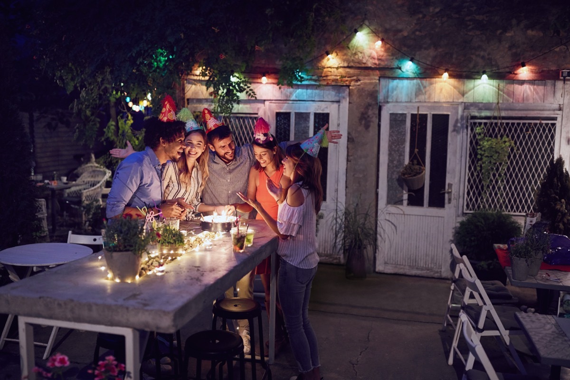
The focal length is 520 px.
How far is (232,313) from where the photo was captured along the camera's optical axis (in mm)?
3824

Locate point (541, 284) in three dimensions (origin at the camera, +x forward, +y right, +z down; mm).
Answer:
(4234, 2079, 764)

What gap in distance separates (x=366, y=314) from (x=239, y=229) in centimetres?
264

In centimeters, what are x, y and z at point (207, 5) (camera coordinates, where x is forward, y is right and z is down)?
(641, -95, -226)

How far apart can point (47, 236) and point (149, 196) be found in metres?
3.27

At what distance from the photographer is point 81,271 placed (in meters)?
3.04

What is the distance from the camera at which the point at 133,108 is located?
9164mm

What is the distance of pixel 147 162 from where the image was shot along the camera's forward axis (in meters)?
4.26

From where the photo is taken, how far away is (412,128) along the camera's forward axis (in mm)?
7109

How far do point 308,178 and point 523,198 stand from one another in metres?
4.39

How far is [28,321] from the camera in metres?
2.64

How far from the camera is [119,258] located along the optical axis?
2.78 meters

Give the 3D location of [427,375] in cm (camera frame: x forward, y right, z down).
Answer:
(437, 119, 155)

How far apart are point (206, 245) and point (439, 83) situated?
447 cm

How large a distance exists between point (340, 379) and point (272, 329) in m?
0.68

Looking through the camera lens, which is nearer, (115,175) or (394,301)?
(115,175)

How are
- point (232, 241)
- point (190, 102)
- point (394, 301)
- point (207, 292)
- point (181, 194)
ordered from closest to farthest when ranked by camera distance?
point (207, 292)
point (232, 241)
point (181, 194)
point (394, 301)
point (190, 102)

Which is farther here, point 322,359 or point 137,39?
point 137,39

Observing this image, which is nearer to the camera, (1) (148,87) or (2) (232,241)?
(2) (232,241)

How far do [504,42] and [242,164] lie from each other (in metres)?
4.07

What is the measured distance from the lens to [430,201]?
7.15 meters

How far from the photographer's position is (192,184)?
184 inches

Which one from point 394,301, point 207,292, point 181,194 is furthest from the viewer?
point 394,301
